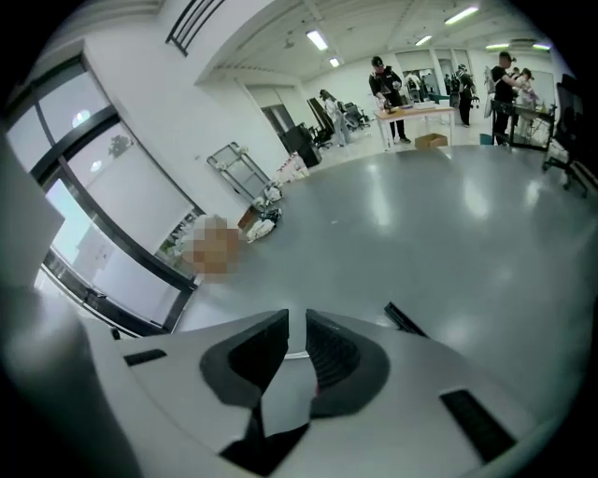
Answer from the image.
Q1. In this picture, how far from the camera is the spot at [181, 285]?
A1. From the viewpoint of this photo, the spot at [181, 285] is 4.9 ft away.

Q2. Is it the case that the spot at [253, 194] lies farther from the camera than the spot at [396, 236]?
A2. yep

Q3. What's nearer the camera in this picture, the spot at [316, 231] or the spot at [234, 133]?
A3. Measured from the camera, the closer of the spot at [316, 231] and the spot at [234, 133] is the spot at [316, 231].

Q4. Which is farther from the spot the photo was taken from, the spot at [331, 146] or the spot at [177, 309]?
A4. Of the pair the spot at [331, 146] and the spot at [177, 309], the one farther out is the spot at [331, 146].

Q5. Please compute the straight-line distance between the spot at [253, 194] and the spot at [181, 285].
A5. The spot at [253, 194] and the spot at [181, 285] sit about 5.4 ft from each other.

